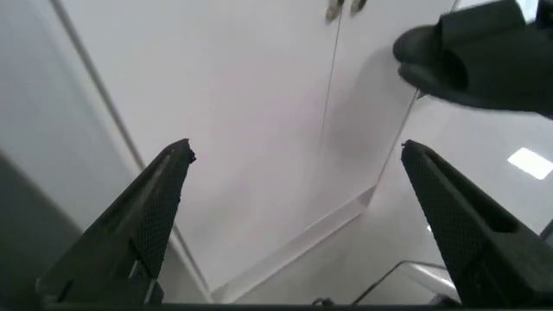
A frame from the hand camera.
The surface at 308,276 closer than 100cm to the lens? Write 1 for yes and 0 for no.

1

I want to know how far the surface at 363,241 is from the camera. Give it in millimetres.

approximately 745mm

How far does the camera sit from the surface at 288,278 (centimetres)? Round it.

approximately 67cm

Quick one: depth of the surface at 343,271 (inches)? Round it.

approximately 27in

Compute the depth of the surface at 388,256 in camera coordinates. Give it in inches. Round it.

approximately 29in

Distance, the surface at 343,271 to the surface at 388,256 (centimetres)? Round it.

approximately 13cm

